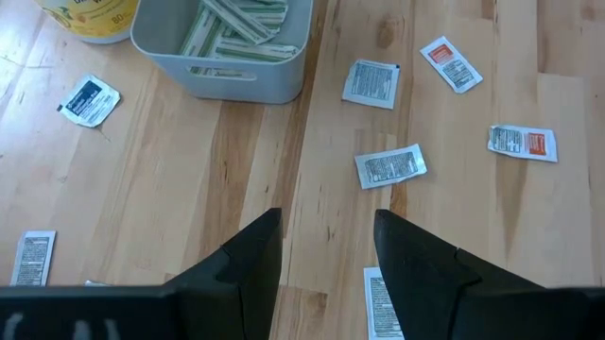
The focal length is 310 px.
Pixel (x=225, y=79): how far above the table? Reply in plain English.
It's 5.0 centimetres up.
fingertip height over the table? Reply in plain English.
The tips are 16.8 centimetres up.
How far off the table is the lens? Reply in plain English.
The camera is at 27.9 centimetres.
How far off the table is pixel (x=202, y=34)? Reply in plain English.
Its height is 1.8 centimetres.
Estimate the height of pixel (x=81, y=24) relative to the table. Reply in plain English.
It's 3.1 centimetres up.
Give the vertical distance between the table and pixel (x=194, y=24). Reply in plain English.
It's 1.8 centimetres up.
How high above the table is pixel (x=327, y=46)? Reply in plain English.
Its height is 0.0 centimetres.
